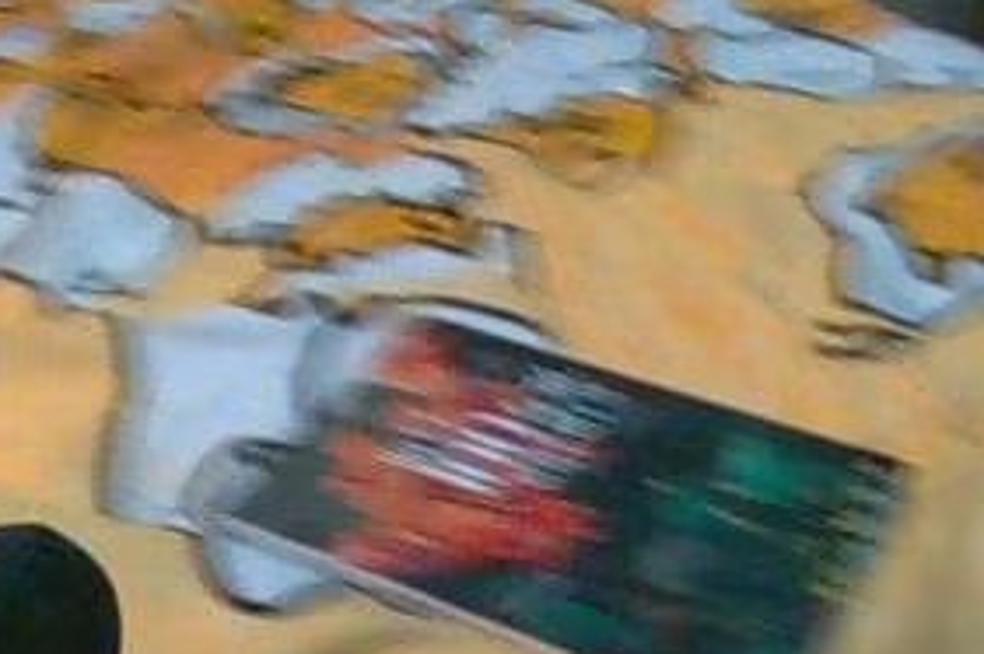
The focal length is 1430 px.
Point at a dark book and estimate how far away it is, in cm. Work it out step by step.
Position in the image: (569, 501)
Endpoints: (306, 416), (834, 604)
Apparent span = √((834 - 306)² + (604 - 416)²) = 560 px
True span ≈ 19.9 cm
Depth = focal length × true span / apparent span = 1430 × 19.9 / 560 = 50.8 cm
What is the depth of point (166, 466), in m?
0.514
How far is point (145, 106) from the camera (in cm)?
86.7
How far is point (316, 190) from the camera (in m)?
0.736
